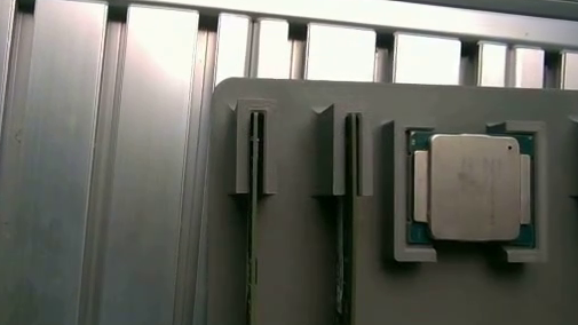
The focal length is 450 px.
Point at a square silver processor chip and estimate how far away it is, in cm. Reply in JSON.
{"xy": [473, 168], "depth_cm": 17.9}
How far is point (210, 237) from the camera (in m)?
0.189
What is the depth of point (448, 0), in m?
0.207
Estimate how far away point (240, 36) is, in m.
0.199
